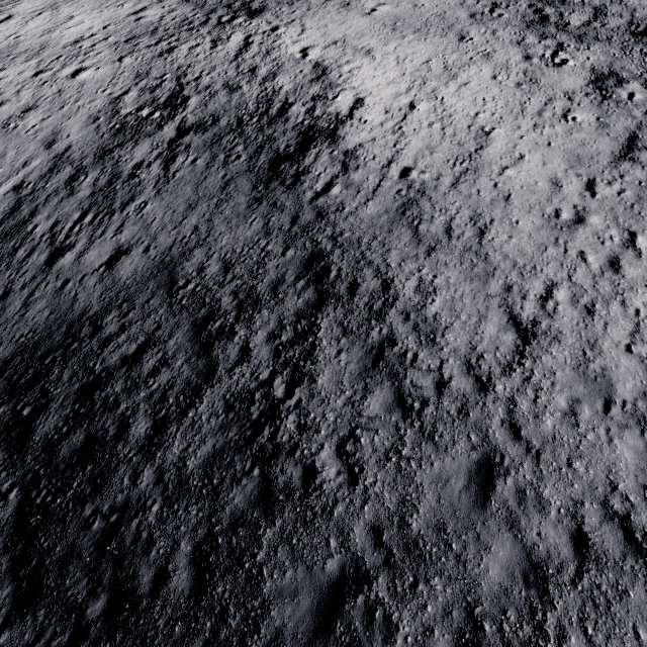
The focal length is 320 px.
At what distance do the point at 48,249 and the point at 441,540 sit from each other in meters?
17.9

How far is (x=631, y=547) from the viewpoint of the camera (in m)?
6.55

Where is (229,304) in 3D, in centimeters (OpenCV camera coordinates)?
(-321, -64, 1112)

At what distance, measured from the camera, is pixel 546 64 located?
17969 millimetres

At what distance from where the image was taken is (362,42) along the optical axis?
2117 centimetres

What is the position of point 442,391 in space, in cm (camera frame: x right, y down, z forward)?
(318, 182, 865)

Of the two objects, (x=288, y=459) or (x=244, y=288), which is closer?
(x=288, y=459)

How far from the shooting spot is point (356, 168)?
14.0 meters

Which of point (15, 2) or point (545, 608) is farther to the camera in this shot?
point (15, 2)

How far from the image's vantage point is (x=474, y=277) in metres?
10.4

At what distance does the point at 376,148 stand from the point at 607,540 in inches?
595

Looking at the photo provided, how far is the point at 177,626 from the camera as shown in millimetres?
7086

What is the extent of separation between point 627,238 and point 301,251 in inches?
435

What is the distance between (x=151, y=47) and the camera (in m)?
23.1

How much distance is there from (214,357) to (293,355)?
2540mm

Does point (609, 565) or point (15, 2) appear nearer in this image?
point (609, 565)

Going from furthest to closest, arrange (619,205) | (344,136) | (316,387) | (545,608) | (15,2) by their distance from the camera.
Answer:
(15,2), (344,136), (619,205), (316,387), (545,608)

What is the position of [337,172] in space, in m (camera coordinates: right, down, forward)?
(0.59, -6.52, 13.95)

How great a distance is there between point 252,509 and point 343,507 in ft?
7.36

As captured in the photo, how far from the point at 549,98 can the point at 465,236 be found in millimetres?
11208

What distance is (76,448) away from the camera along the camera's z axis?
9609 millimetres

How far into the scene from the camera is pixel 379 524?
7.35 meters

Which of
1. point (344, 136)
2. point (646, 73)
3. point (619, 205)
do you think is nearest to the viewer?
point (619, 205)
